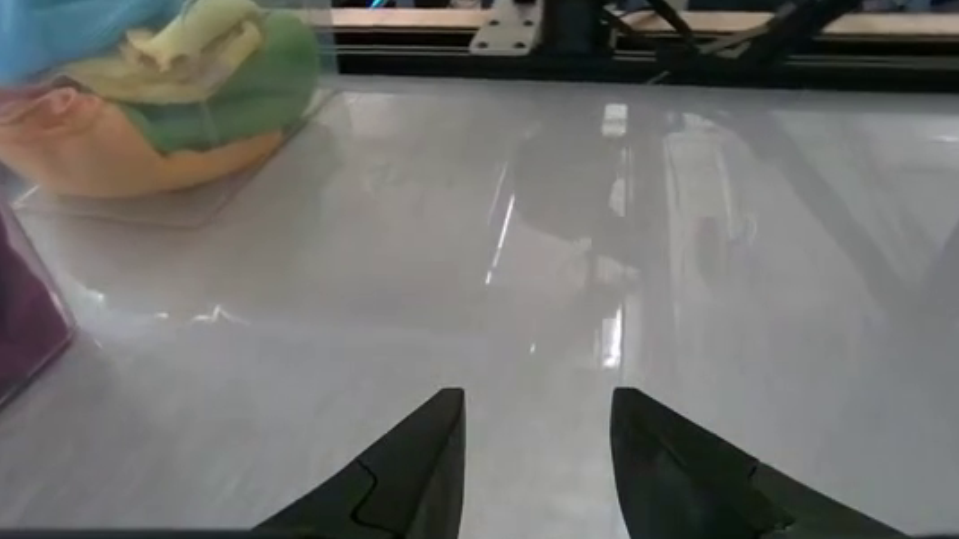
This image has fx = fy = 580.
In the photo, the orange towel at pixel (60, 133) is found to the left of the gripper.
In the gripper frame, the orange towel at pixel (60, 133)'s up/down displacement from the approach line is 43 millimeters up.
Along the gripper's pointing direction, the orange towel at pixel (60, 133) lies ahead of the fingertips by 230 millimeters.
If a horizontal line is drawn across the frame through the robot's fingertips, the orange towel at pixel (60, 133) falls above it.
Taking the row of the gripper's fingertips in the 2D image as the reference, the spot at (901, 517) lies below it.
